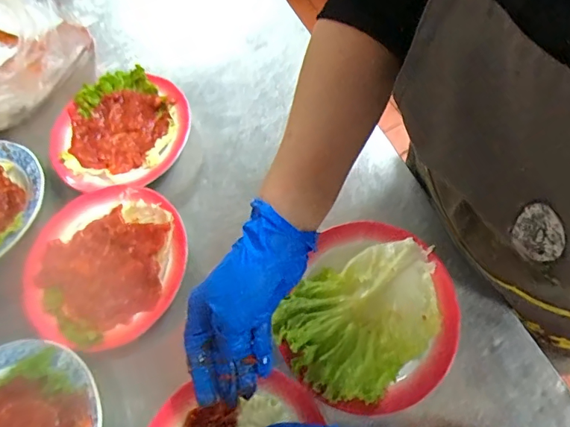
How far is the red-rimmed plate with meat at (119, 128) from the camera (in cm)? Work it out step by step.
Edges: (52, 128), (190, 128)
True span ≈ 16.9 cm
Span in pixels = 190 - 52 = 138 px
Focal length ≈ 460 px
Distance = focal length * true span / span in pixels = 460 * 16.9 / 138 = 56.3 cm
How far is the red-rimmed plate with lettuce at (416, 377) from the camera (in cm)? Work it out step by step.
Edges: (378, 221), (378, 416)
True span ≈ 18.5 cm
Span in pixels = 416 - 221 = 195 px
Distance = focal length * true span / span in pixels = 460 * 18.5 / 195 = 43.6 cm
